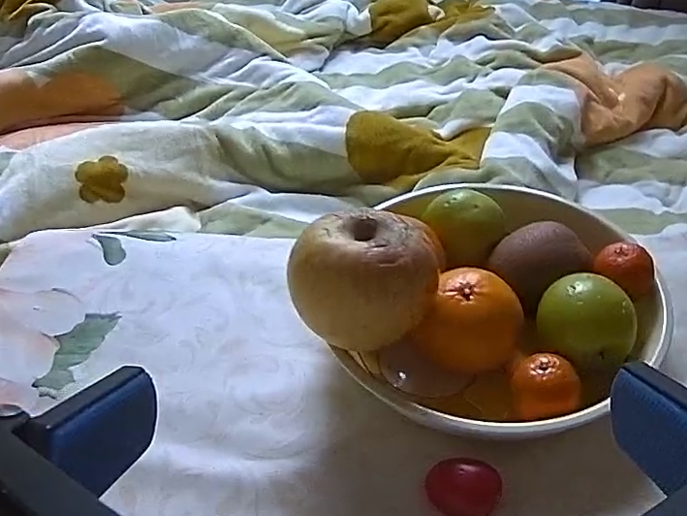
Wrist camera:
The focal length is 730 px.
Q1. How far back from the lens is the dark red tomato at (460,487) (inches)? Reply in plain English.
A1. Looking through the camera, the dark red tomato at (460,487) is about 11.8 in away.

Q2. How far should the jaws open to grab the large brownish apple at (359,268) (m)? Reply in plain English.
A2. Measured across, the large brownish apple at (359,268) comes to 0.067 m.

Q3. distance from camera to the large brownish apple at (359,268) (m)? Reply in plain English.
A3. Along the camera's viewing axis, the large brownish apple at (359,268) is 0.313 m out.

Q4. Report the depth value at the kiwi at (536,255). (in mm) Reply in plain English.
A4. The camera is separated from the kiwi at (536,255) by 393 mm.

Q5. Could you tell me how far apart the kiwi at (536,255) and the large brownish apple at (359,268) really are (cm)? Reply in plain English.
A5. The kiwi at (536,255) and the large brownish apple at (359,268) are 12.4 cm apart.

